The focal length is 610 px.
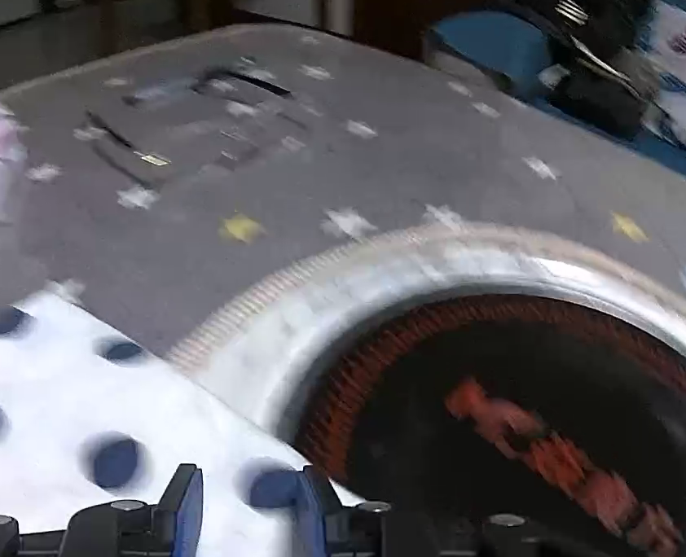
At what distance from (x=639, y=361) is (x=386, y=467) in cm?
15.0

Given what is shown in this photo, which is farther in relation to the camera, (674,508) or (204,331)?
(204,331)

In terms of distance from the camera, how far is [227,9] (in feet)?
10.415

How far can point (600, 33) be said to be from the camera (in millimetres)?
1429

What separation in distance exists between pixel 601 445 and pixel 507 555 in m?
0.181

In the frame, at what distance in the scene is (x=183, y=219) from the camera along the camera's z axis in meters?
0.345

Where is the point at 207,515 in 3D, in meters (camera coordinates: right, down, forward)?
(-0.034, 0.061, 0.146)

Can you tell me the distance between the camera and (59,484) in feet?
0.517

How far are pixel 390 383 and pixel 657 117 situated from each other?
1548 millimetres

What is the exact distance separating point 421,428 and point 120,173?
0.886ft

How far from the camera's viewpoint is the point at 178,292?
29.2 cm

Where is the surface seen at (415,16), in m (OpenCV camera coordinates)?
(0.359, -1.192, 2.600)

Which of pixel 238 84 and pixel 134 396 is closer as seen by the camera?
pixel 134 396

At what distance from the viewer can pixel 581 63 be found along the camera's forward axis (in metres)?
1.395

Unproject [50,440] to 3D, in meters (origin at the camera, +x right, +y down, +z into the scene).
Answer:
(-0.092, 0.050, 0.172)

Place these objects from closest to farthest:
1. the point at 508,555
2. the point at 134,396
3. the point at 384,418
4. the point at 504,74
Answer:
the point at 508,555 < the point at 134,396 < the point at 384,418 < the point at 504,74

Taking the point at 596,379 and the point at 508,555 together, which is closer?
the point at 508,555

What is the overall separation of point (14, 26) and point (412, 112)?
14.608 feet

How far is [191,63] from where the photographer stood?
594 mm

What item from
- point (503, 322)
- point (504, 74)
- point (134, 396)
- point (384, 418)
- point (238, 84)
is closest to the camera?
point (134, 396)

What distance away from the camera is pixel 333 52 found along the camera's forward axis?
63.9 centimetres

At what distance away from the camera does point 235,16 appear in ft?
10.499

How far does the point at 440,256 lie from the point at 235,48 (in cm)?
42.8
